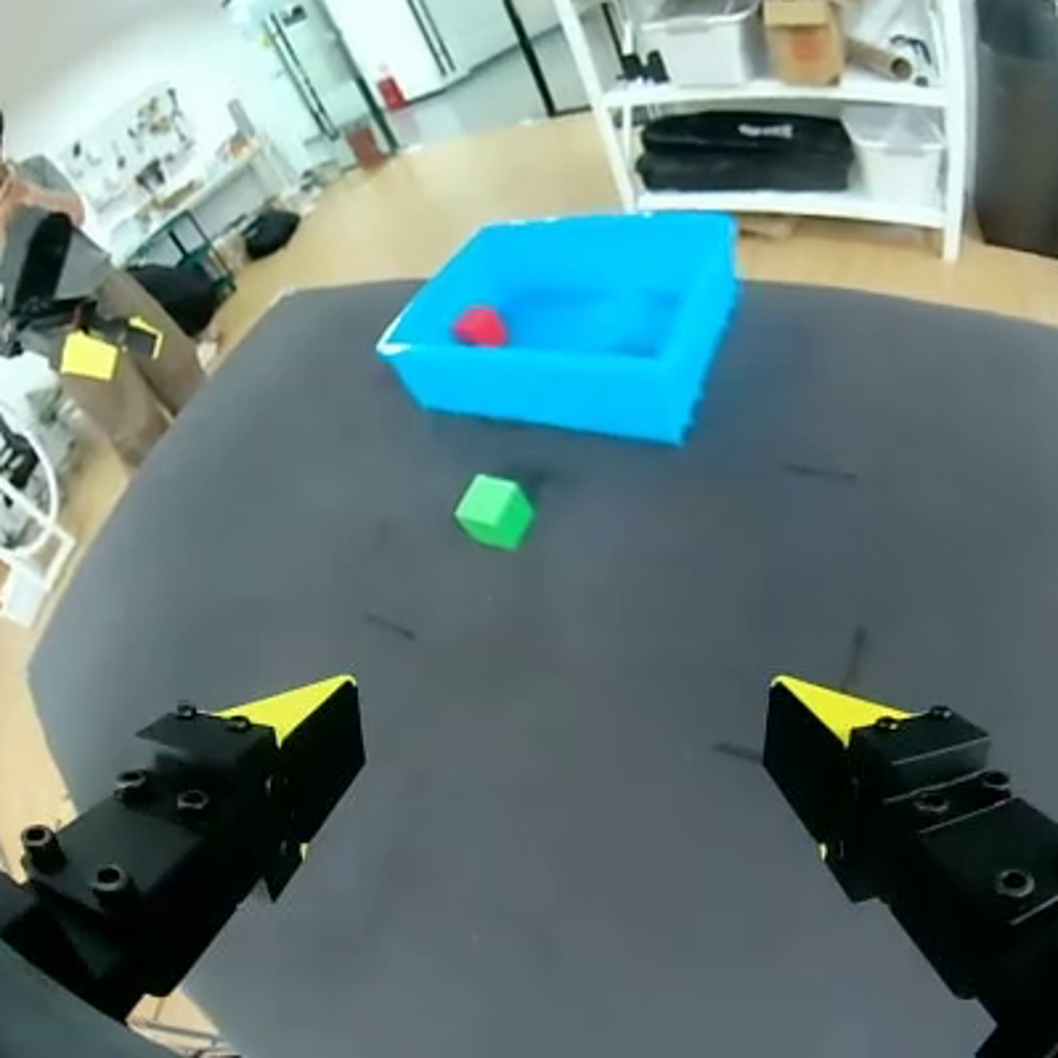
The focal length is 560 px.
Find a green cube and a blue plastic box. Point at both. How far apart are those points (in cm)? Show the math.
Green cube: pixel (497, 513), depth ≈ 32.0 cm
Blue plastic box: pixel (616, 306), depth ≈ 44.2 cm
Gap in the image plane ≈ 18.1 cm
Depth gap = 44.2 - 32.0 = 12.2 cm
Total distance = sqrt(gap in the image plane^2 + depth gap^2) = sqrt(18.1^2 + 12.2^2) = 21.8 cm
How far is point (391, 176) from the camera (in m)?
3.146
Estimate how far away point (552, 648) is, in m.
0.292
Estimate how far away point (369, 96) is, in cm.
314.6
